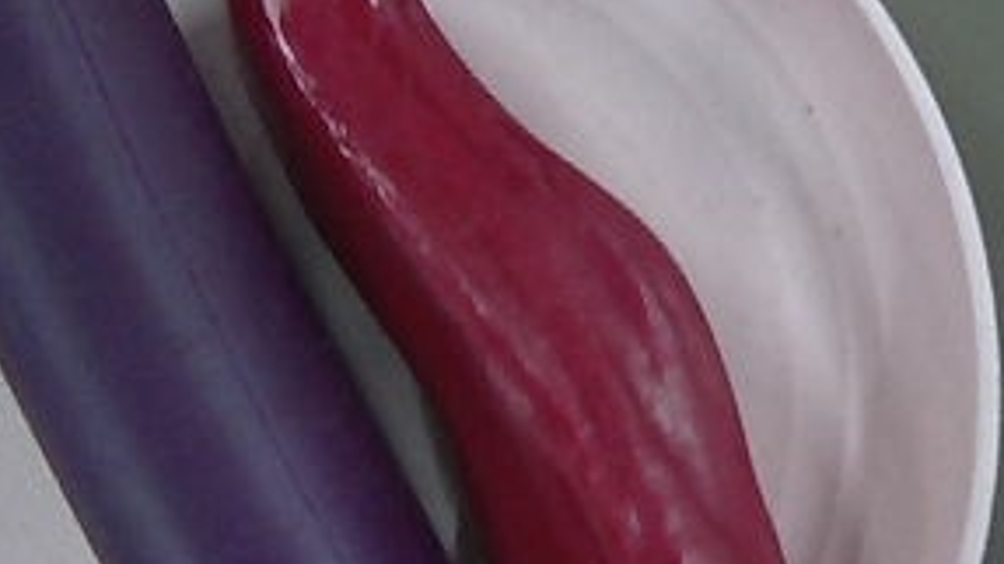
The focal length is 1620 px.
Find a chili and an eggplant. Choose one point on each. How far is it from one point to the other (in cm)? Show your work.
Chili: pixel (540, 390), depth ≈ 21.3 cm
Eggplant: pixel (106, 324), depth ≈ 20.6 cm
Difference in the image plane ≈ 5.5 cm
Depth difference = 21.3 − 20.6 = 0.7 cm
Straight-line distance = √(difference in the image plane² + depth difference²) = √(5.5² + 0.7²) = 5.5 cm
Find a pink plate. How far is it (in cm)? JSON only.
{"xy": [946, 282], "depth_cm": 22.6}
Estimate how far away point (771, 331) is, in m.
0.246
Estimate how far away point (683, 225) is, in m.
0.249
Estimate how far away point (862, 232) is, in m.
0.241
